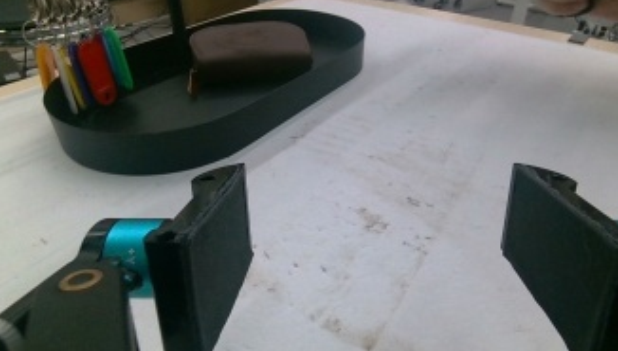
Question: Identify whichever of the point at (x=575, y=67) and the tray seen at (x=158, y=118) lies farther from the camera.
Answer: The point at (x=575, y=67)

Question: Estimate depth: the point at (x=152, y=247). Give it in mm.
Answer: 78mm

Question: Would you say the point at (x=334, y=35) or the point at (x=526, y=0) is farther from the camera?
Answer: The point at (x=526, y=0)

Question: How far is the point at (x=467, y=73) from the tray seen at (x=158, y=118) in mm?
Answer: 291mm

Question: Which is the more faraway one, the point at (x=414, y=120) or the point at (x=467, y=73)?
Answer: The point at (x=467, y=73)

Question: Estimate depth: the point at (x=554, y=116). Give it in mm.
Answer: 328mm

